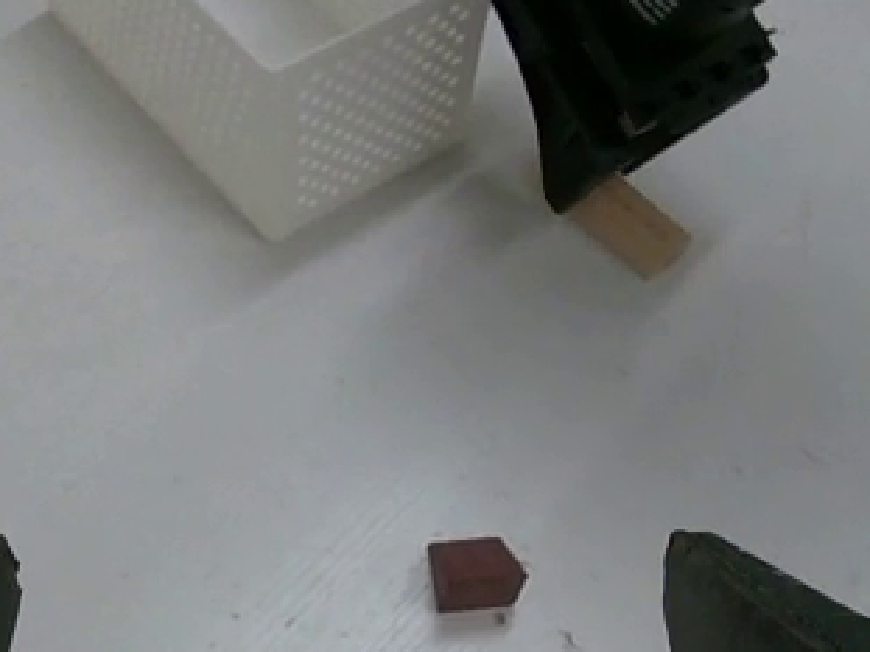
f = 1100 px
[request] Toward which side of the frame must the perforated white basket at <283, 4> be moved to get to the small dark reddish-brown block at <474, 575>? Select left or right.
A) right
B) left
[reply] A)
[request] In the image, should the perforated white basket at <283, 4> move up or down to reach the small dark reddish-brown block at <474, 575>?
A) down
B) up
[reply] A)
[request] Is the width of the small dark reddish-brown block at <474, 575> too great for fingers that open to 80 mm?
A) Yes
B) No
[reply] B)
